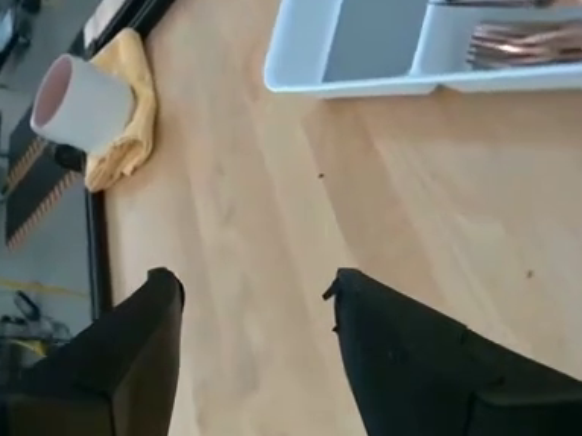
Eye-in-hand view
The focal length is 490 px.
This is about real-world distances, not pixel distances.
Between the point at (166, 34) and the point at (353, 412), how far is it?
about 48.0 centimetres
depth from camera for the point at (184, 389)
about 42.9 centimetres
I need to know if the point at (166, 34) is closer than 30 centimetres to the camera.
no
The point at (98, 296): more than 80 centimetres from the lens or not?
no
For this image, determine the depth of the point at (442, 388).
about 7.1 centimetres
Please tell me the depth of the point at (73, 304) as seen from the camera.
about 240.7 centimetres
